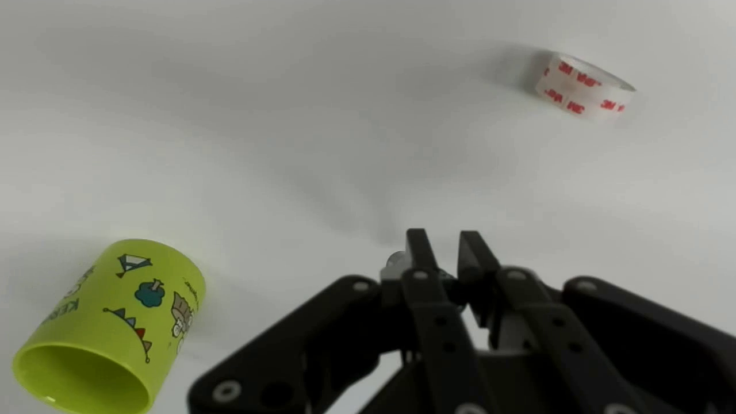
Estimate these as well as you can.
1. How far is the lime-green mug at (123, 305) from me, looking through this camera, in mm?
267mm
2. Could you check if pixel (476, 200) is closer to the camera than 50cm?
yes
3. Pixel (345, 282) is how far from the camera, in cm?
12.1cm
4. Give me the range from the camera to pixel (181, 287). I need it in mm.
309mm
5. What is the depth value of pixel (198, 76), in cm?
24.6cm
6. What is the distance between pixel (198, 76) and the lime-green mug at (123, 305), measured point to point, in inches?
5.9in
